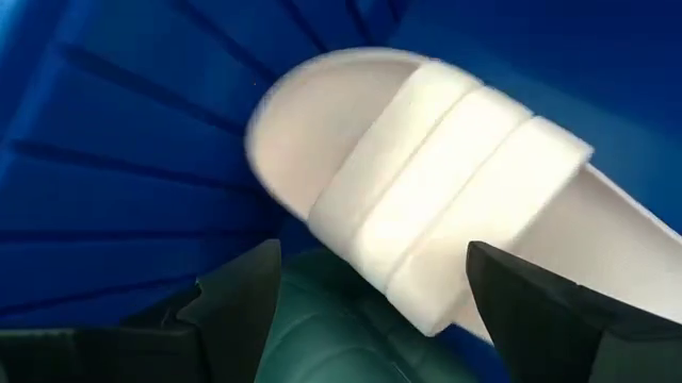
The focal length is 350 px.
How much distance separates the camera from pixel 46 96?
4.05 inches

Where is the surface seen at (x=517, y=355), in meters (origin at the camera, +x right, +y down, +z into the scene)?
(0.041, 0.038, 0.080)

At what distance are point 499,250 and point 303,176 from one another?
0.308 feet

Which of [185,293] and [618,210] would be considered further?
[618,210]

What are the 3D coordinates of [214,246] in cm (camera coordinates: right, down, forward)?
(-8.1, 3.2, 21.6)

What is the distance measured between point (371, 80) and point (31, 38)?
115 mm

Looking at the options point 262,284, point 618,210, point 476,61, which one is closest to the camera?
point 262,284

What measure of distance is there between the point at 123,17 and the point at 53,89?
0.101 feet

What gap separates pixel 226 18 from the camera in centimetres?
13.9

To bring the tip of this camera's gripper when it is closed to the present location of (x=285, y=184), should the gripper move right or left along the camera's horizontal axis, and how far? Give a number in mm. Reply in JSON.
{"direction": "left", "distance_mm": 38}

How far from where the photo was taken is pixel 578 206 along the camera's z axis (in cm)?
15.1

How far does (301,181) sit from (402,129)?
2.13 inches

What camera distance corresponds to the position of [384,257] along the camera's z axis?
13.1 centimetres

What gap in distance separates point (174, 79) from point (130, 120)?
0.023 metres

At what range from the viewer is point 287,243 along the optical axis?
0.271m

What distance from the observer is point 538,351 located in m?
0.073

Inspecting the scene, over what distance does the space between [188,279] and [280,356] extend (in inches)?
3.53

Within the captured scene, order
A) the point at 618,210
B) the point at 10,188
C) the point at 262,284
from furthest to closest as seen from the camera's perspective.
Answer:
1. the point at 618,210
2. the point at 10,188
3. the point at 262,284

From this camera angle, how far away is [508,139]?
12.5 centimetres

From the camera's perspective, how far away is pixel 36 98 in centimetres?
10.1

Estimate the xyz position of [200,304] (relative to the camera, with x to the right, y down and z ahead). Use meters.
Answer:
(-0.027, 0.021, 0.064)

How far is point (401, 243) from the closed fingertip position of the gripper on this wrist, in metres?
0.022

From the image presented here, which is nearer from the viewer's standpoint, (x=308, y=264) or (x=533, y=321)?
(x=533, y=321)

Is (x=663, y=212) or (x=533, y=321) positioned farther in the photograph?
(x=663, y=212)

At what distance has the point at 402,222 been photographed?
0.424ft

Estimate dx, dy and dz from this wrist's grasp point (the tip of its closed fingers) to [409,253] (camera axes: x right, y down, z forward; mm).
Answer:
(14, 3, 18)

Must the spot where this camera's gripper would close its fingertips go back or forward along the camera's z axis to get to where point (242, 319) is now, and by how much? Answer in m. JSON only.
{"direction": "back", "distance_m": 0.035}
